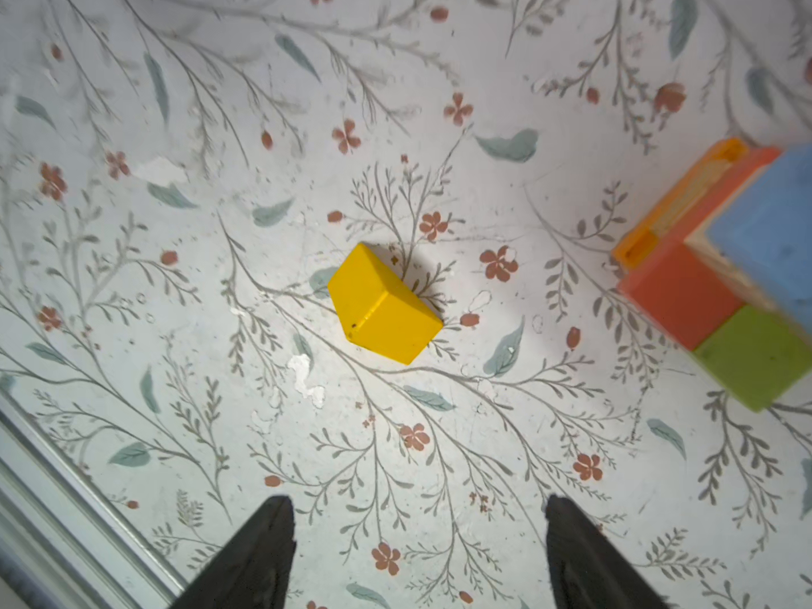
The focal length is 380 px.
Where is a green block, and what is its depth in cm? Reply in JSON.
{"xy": [752, 354], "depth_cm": 12.9}
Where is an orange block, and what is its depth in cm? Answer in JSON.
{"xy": [638, 240], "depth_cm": 15.7}
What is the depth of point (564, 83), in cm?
16.6
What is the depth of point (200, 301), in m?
0.215
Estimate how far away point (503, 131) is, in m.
0.173
